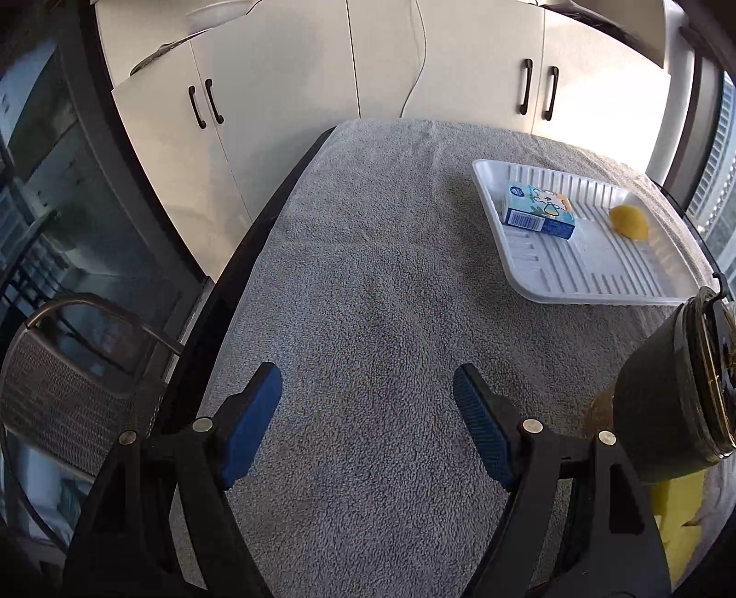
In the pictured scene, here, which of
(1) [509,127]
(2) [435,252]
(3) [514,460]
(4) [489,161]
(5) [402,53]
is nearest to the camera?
(3) [514,460]

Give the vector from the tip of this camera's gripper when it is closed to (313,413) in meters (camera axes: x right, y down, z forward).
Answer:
(-0.030, 0.036, 0.027)

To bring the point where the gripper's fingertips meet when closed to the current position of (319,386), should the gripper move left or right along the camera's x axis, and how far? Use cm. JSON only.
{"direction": "left", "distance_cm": 2.8}

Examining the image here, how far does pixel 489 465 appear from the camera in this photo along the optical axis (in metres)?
0.068

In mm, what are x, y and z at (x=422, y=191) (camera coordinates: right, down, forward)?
(62, -112, 288)

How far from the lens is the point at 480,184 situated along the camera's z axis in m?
0.235

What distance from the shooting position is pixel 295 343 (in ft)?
0.618

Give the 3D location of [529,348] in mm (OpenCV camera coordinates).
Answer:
(113, 37, 169)

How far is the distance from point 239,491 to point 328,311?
14.0cm

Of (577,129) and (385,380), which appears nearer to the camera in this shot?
(385,380)

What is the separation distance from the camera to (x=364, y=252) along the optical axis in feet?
0.752

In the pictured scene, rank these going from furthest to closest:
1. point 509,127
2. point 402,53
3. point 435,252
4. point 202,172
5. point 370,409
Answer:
1. point 202,172
2. point 509,127
3. point 402,53
4. point 435,252
5. point 370,409

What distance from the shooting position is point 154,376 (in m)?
0.926

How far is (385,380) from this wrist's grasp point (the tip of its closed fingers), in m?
0.043

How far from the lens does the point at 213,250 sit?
3.224 ft

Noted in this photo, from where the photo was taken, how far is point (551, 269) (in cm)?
20.8

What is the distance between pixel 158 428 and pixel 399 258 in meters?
0.235

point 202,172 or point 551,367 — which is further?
point 202,172

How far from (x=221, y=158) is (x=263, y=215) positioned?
1.747ft

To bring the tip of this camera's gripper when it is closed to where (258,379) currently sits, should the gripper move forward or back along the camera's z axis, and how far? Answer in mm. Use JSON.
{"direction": "back", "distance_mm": 38}

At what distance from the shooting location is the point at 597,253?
215mm

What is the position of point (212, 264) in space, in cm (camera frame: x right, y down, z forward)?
(-63.9, -12.5, 106.6)

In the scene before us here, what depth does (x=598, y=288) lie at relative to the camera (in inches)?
7.48

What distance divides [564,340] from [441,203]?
17.4cm

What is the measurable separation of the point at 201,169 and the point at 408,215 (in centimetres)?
73.1

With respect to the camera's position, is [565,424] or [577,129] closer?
[565,424]

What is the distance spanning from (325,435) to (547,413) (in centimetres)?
13.8
